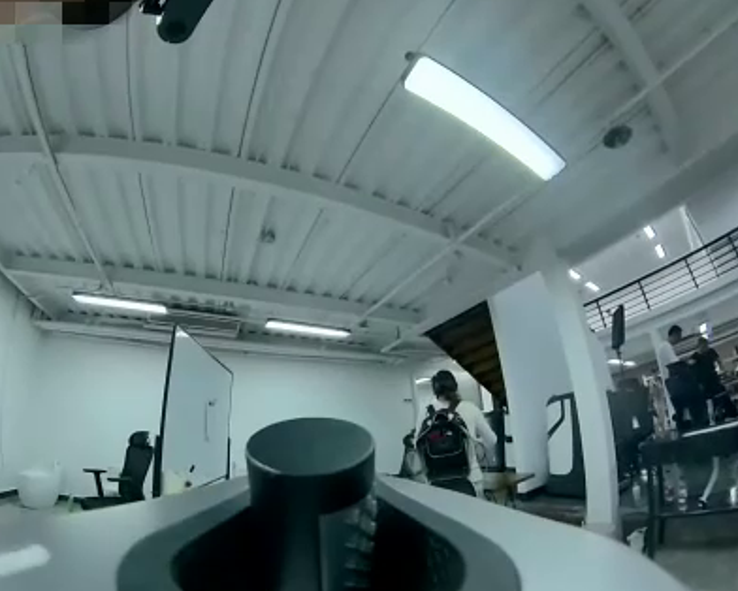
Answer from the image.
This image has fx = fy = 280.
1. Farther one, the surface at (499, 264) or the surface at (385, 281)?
The surface at (385, 281)
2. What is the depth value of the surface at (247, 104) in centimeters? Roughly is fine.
146 cm
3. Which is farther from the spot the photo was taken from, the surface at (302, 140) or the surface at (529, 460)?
The surface at (529, 460)
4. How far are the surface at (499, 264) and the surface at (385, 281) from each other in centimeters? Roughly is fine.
129 cm
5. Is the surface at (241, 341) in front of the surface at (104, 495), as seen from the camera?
No
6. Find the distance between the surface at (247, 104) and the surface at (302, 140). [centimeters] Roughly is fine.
41 cm
